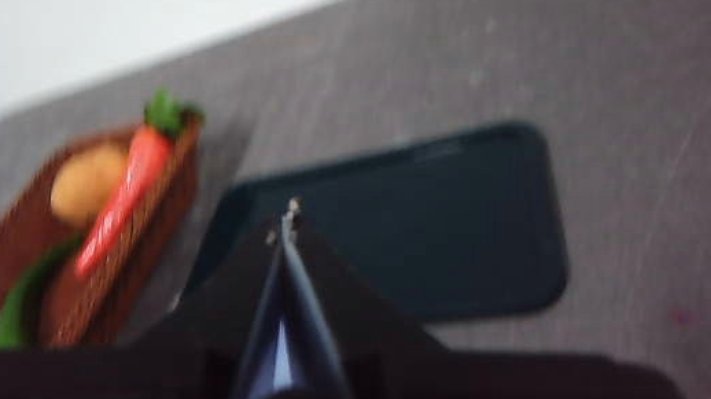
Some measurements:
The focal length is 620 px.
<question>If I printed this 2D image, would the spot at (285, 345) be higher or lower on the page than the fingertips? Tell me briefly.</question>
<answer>In the 2D image, the spot at (285, 345) appears lower than the fingertips.</answer>
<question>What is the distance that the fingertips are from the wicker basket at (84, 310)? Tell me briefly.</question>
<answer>Close to 0.351 m.</answer>
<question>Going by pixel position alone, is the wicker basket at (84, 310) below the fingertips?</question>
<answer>Yes.</answer>
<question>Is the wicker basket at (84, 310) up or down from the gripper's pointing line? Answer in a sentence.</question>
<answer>Shift down.</answer>
